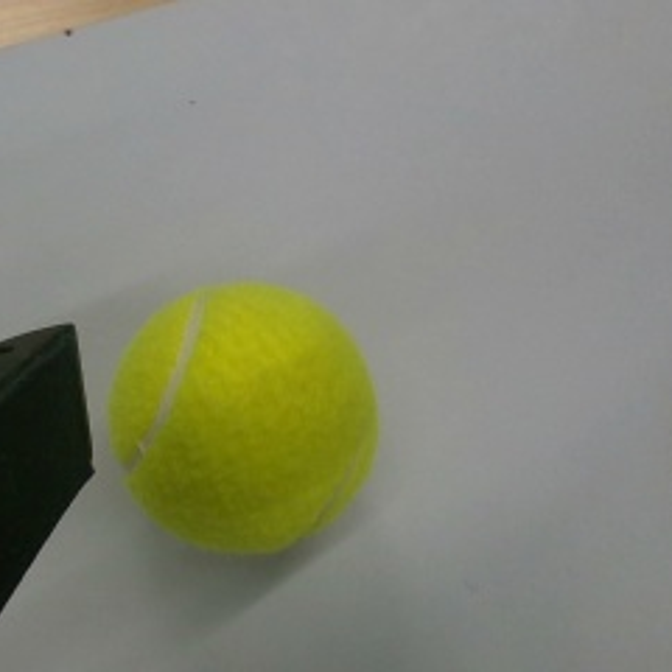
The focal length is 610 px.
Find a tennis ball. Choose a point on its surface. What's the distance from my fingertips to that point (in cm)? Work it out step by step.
Where the fingertips would meet: at (376, 347), depth ≈ 11.2 cm
Tennis ball: at (242, 404), depth ≈ 12.6 cm
Ahead = object depth - fingertip depth = 12.6 - 11.2 = 1.4 cm
Right of the fingertips ≈ -2.6 cm
Down from the fingertips ≈ 1.2 cm
Distance = √(ahead² + right² + down²) = √(1.4² + (-2.6)² + 1.2²) = 3.2 cm
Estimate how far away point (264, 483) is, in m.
0.130
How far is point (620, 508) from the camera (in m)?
0.208
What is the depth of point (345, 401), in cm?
13.6
